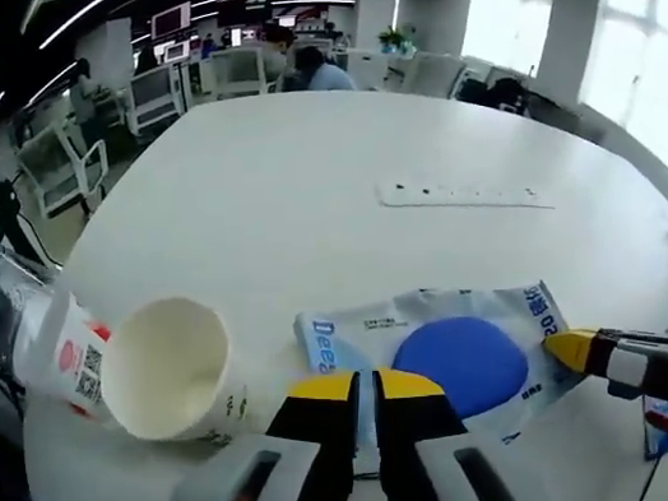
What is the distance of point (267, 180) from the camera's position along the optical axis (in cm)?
33.9

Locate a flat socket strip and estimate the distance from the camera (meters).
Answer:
[465, 194], 0.327 meters

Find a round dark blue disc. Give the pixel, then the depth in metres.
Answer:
(459, 363), 0.157 metres

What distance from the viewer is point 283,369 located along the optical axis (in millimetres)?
172

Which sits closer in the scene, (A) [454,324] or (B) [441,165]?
(A) [454,324]

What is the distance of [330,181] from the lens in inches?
13.19

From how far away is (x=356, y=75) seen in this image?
2.434 metres

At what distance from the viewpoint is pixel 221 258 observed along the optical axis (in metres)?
0.244

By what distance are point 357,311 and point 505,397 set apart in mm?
125

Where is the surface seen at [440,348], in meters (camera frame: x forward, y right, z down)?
(0.165, 0.072, 0.067)

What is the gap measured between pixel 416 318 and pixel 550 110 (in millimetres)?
2713

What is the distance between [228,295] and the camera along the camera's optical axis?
0.215 metres

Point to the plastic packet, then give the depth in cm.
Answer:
(434,351), 16.4 cm

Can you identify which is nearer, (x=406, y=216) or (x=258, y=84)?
(x=406, y=216)

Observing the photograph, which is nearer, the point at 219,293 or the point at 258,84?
the point at 219,293

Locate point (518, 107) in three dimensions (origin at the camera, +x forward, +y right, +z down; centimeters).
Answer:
(184.1, 169.3, -137.2)

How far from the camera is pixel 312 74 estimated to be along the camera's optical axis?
1832mm

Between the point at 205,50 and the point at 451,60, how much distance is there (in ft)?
11.212

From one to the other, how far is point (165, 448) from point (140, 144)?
2992 mm

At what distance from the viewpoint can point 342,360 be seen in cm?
16.2
